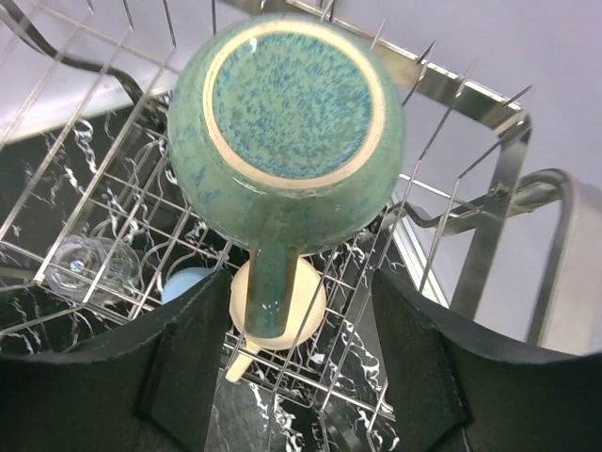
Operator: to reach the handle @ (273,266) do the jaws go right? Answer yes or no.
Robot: no
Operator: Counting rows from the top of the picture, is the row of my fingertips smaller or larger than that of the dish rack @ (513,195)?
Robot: larger
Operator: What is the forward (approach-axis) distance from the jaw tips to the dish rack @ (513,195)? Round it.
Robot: 6 cm
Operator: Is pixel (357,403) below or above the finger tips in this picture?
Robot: below
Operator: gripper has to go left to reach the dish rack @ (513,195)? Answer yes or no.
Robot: no
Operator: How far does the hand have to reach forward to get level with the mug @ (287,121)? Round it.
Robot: 4 cm
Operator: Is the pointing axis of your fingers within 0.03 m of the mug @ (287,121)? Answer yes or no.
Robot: no
